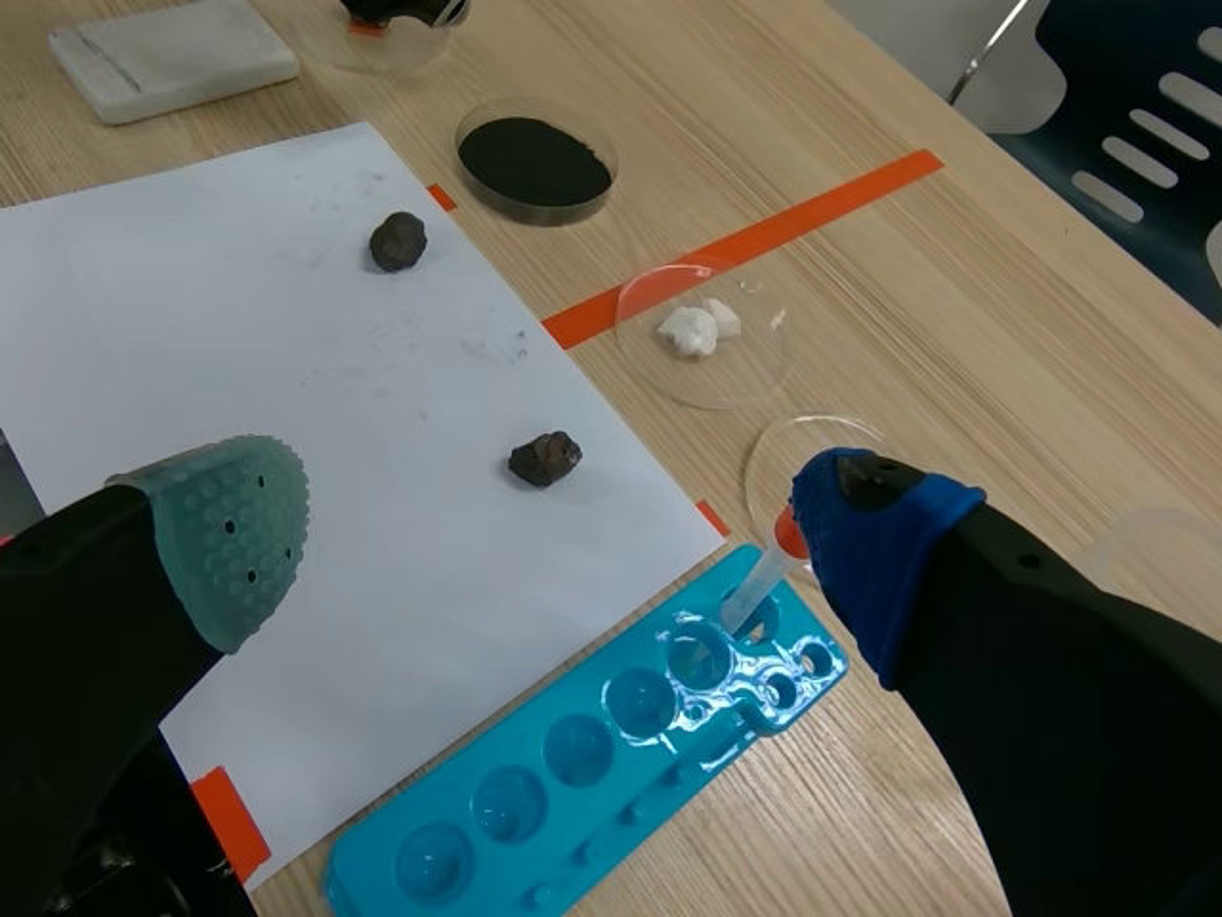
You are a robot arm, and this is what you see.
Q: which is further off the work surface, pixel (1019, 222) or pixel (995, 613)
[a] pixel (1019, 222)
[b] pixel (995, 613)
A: b
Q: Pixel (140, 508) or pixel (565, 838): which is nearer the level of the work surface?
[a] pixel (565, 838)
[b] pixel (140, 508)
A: a
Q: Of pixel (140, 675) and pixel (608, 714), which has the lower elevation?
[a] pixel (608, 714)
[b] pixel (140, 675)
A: a
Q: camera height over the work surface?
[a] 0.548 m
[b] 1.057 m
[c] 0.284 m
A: c
